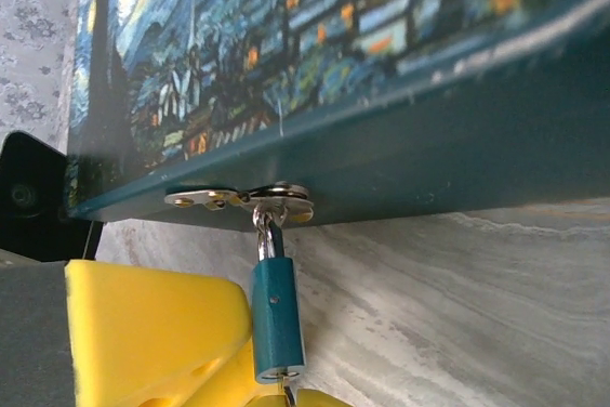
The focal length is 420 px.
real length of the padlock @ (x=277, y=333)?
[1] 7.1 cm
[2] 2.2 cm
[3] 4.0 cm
3

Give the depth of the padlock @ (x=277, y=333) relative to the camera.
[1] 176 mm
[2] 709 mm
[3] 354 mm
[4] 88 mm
4

